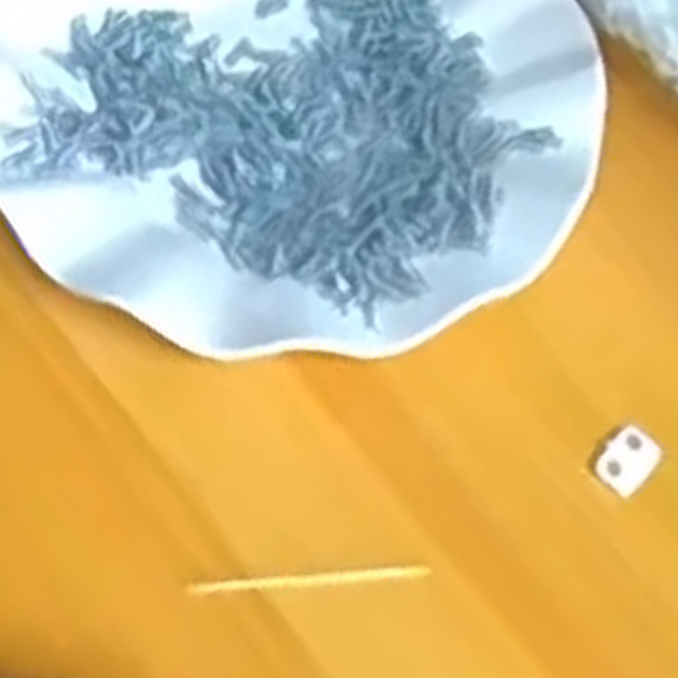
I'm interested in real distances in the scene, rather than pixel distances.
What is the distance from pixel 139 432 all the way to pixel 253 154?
0.097 m

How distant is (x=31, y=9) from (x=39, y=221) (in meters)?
0.077

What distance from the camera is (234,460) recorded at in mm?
422

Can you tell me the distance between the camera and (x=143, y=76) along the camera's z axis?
48.2 centimetres

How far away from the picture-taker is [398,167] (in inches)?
18.70

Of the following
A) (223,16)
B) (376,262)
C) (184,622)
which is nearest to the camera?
(184,622)

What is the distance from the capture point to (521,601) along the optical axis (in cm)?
41.8

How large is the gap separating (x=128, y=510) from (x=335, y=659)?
2.54 inches

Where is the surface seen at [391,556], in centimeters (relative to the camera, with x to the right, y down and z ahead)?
(1.3, 5.6, 42.0)

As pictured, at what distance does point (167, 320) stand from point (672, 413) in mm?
141

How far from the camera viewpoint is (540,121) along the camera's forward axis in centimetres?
48.1

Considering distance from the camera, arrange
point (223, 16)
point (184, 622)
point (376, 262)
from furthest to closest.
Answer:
point (223, 16) → point (376, 262) → point (184, 622)

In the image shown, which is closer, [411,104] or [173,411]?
[173,411]

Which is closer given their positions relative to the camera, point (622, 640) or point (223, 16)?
point (622, 640)

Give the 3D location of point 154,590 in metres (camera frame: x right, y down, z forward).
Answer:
(-0.047, 0.063, 0.409)

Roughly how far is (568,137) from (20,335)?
17.1cm

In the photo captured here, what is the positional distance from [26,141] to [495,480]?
16.3cm

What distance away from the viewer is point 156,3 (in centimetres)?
50.1

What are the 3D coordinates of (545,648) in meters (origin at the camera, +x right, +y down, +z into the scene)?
(0.052, 0.078, 0.413)

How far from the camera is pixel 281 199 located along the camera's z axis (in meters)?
0.463

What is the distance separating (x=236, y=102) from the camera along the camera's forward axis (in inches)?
19.10

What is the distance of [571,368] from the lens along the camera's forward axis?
45.0 cm
